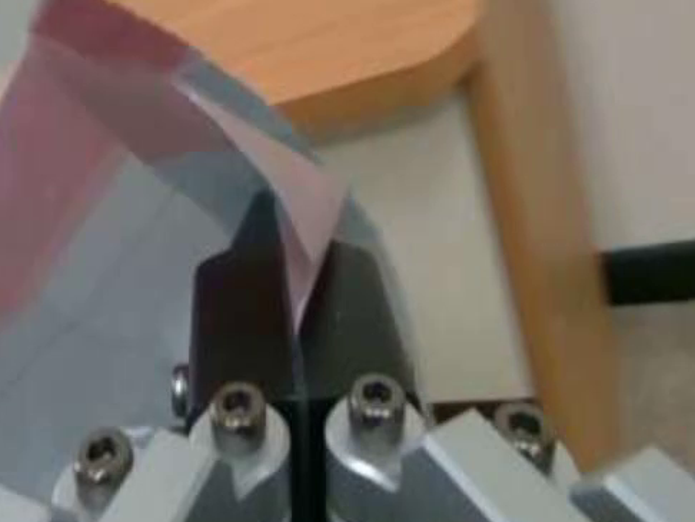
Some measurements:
the spot at pixel x=222, y=17 distance from viewpoint (m) = 0.421
greater camera distance (the spot at pixel x=575, y=0, the spot at pixel x=422, y=178) = spot at pixel x=575, y=0
viewer distance to the spot at pixel x=482, y=225 (m) = 0.357
the spot at pixel x=426, y=276 z-depth (m) = 0.381
the spot at pixel x=422, y=262 depth estimate (m) = 0.376
camera depth of the spot at pixel x=578, y=25 (m) = 0.678
